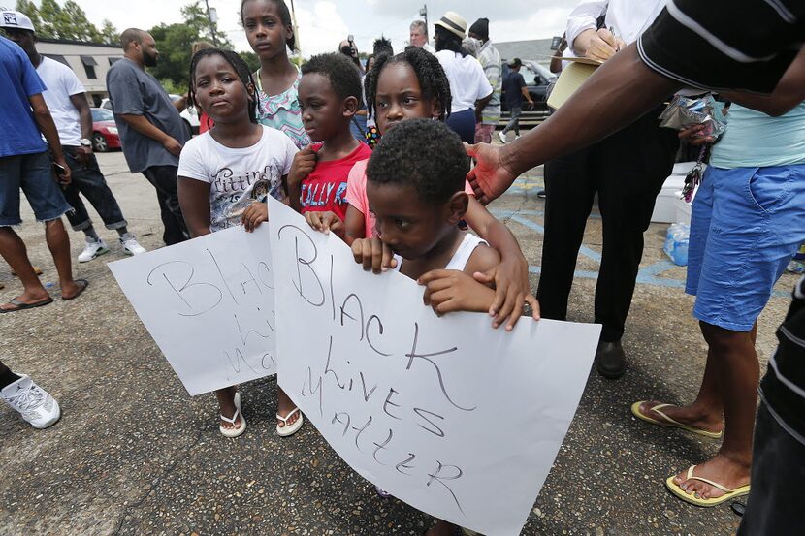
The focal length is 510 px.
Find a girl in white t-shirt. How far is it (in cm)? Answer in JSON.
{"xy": [233, 182], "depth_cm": 166.0}
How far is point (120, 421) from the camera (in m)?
1.849
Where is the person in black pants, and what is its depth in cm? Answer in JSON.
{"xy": [622, 219], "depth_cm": 180.7}
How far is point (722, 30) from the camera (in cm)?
78.9
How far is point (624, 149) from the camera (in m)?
1.727
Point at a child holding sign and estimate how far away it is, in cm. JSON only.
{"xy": [425, 221], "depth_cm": 110.2}
